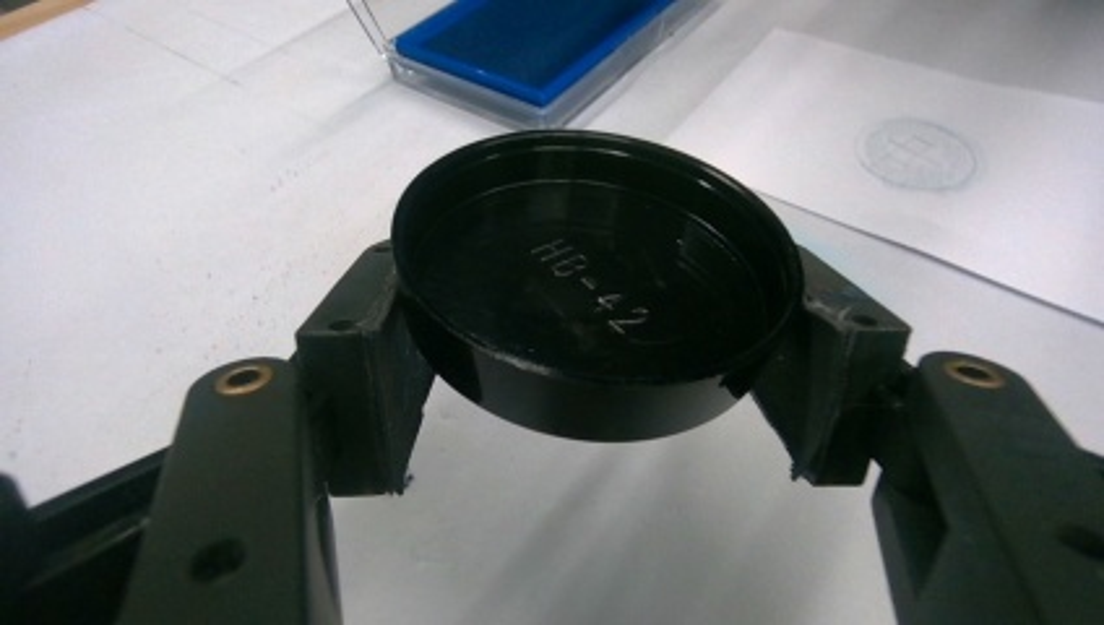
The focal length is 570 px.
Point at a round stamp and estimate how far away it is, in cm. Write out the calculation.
Position in the image: (915, 152)
Opposite edges: (860, 153), (972, 153)
Size in the image = 972 - 860 = 112 px
Physical size ~ 3.8 cm
Distance from the camera = focal length * physical size / size in the image = 570 * 3.8 / 112 = 19.3 cm
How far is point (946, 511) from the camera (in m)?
0.062
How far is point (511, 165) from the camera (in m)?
0.119
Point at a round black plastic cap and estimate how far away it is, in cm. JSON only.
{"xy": [600, 266], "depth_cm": 10.8}
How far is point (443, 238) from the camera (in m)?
0.111
